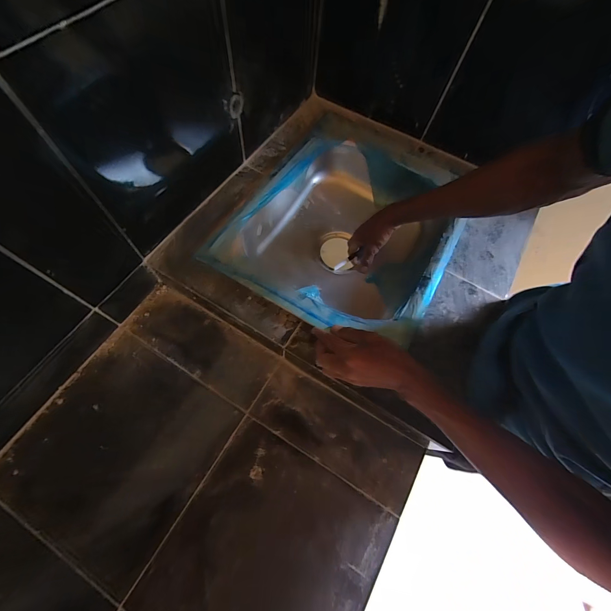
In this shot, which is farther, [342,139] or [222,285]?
[342,139]

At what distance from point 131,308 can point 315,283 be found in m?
0.376

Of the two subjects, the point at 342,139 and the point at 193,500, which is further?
the point at 342,139

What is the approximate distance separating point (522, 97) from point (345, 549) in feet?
3.677

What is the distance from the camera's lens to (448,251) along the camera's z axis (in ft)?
1.815

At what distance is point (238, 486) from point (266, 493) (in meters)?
0.046

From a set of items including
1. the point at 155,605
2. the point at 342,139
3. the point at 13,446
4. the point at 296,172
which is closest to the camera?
the point at 155,605

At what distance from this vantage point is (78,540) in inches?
16.25

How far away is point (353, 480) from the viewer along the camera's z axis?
0.477 meters

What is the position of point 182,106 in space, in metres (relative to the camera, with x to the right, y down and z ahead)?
(-0.356, -0.573, 0.832)

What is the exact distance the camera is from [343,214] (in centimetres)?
74.0

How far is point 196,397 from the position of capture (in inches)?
19.95

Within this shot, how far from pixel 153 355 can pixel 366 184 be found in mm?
617

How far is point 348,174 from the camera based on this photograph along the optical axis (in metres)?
0.721

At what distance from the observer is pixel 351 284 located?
652 mm

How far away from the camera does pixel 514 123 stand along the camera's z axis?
2.768 feet

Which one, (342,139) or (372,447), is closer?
(372,447)

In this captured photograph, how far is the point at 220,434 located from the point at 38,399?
31.0cm

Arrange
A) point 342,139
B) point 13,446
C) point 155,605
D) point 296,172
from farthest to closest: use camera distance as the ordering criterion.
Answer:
1. point 342,139
2. point 296,172
3. point 13,446
4. point 155,605

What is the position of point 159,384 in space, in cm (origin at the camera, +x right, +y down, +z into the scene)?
(-26.7, 14.5, 51.4)

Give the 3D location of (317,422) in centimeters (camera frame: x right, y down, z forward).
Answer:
(2.1, 21.0, 50.8)

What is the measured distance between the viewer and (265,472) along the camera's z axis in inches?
18.55

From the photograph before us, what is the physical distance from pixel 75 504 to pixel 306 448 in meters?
0.370
